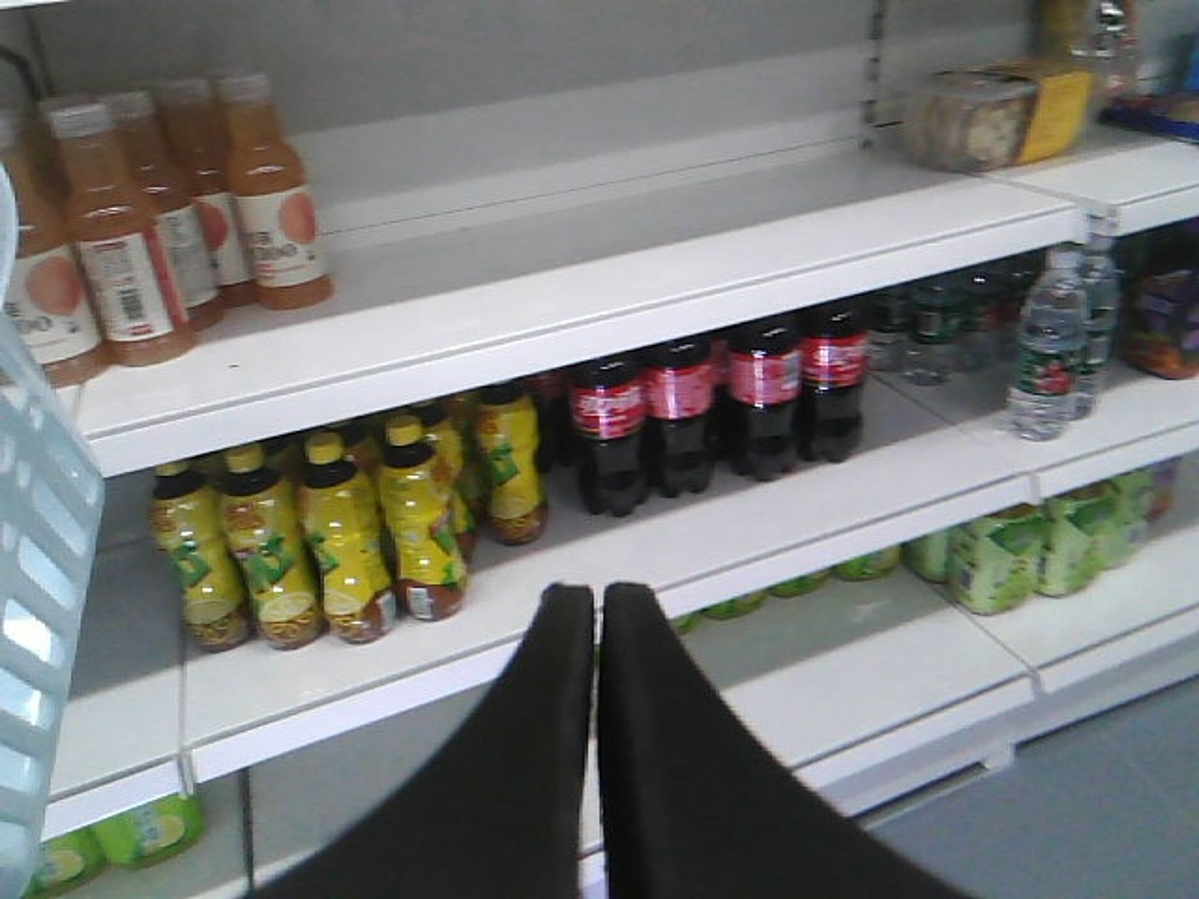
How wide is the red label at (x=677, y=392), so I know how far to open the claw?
7.0 cm

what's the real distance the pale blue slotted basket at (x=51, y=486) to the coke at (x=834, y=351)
83.1 cm

